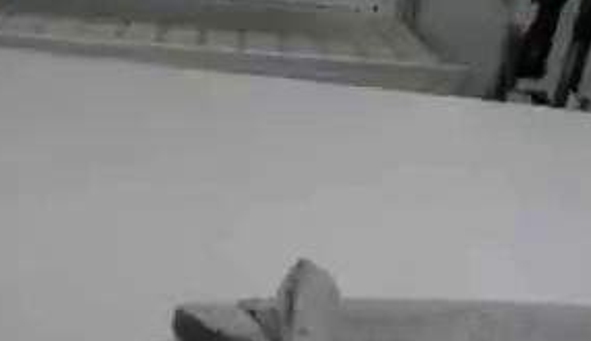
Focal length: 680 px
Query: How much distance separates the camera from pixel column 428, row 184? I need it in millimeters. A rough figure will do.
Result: 429 mm
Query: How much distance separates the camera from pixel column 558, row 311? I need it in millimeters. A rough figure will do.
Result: 292 mm
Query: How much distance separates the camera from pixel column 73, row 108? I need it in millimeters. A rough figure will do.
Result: 480 mm
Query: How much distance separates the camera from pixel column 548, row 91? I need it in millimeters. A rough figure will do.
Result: 1177 mm
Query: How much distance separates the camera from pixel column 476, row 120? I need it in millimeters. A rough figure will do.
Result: 566 mm
